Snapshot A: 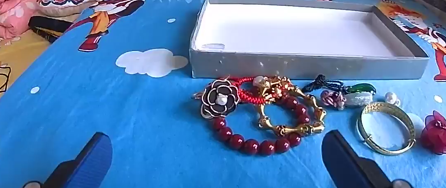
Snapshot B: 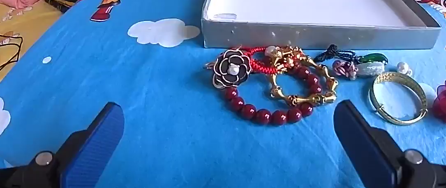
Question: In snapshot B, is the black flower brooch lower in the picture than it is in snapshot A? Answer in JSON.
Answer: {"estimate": "no"}

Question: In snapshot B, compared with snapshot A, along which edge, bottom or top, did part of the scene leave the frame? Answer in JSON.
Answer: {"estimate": "top"}

